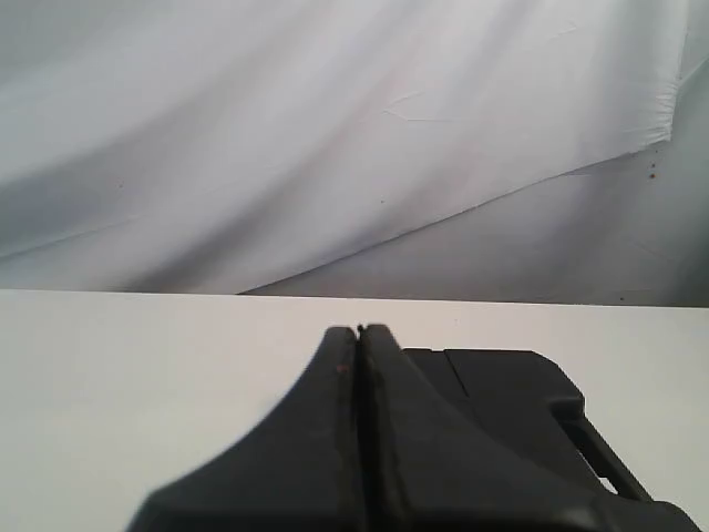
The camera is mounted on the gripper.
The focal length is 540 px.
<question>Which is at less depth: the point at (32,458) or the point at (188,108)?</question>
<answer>point at (32,458)</answer>
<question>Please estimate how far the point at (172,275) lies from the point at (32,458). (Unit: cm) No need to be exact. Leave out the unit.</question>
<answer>54</answer>
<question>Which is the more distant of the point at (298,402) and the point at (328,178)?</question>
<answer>point at (328,178)</answer>
